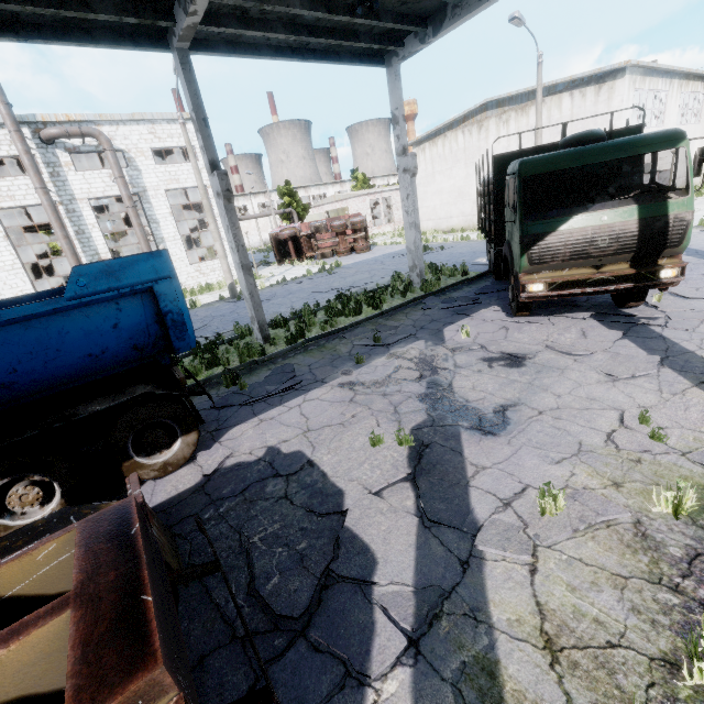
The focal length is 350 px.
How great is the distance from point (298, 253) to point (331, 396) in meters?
25.5

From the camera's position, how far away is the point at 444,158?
29984mm

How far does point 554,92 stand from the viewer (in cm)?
2220

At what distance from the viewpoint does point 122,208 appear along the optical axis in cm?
3681

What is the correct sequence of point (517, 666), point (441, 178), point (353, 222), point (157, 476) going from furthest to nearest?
point (441, 178) > point (353, 222) > point (157, 476) > point (517, 666)

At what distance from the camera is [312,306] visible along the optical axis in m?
14.6

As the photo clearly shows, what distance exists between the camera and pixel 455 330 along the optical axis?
917 cm

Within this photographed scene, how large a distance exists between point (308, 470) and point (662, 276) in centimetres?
761

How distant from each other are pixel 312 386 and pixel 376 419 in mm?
2087

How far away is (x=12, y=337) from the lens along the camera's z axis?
13.8 ft

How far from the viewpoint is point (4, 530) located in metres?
4.50

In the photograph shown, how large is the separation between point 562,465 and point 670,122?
32.7 m

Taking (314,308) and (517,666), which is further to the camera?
(314,308)

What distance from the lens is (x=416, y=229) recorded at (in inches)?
536

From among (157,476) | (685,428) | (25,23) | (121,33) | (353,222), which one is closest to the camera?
(685,428)

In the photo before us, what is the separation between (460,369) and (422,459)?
9.26 feet

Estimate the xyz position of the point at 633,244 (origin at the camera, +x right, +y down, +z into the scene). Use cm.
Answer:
(537, -205, 673)

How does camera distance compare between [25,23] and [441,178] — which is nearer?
[25,23]

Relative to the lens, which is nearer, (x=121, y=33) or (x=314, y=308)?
(x=121, y=33)

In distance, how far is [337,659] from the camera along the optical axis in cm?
285

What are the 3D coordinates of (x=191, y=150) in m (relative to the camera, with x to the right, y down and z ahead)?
(-7.77, -9.79, 17.08)

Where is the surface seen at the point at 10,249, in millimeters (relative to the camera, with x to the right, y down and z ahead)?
(-19740, -5944, 20344)

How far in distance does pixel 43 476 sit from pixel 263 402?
3.54 metres
